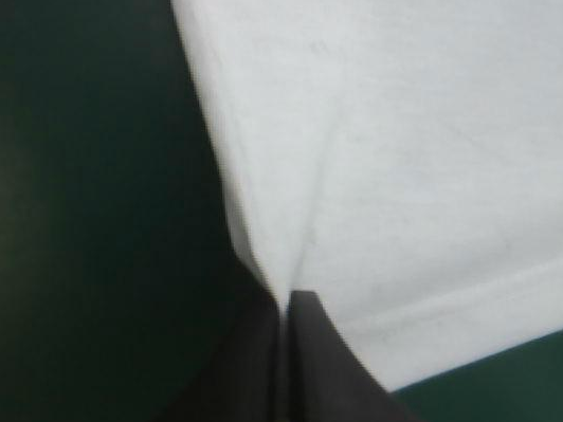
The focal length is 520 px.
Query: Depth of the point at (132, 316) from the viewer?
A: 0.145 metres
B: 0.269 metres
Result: A
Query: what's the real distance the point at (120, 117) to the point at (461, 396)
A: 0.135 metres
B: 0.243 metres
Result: A
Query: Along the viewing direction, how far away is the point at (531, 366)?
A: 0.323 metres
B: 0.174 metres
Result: B
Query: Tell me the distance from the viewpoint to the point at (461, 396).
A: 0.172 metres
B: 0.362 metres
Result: A
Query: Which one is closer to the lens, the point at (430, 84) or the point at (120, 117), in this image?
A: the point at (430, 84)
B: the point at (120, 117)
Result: B
